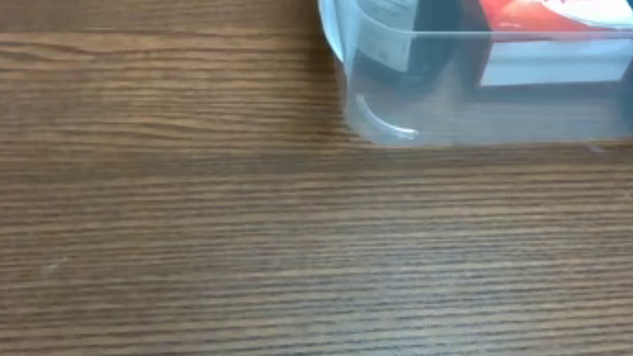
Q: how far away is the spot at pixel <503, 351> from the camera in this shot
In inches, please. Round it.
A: 8in
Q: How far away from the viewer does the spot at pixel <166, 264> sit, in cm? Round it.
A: 21cm
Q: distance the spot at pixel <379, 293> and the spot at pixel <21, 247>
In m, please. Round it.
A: 0.12m
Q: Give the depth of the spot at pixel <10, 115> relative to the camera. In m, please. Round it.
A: 0.25m
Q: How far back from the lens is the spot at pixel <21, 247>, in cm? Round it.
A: 21cm
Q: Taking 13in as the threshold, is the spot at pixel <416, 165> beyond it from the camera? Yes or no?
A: no
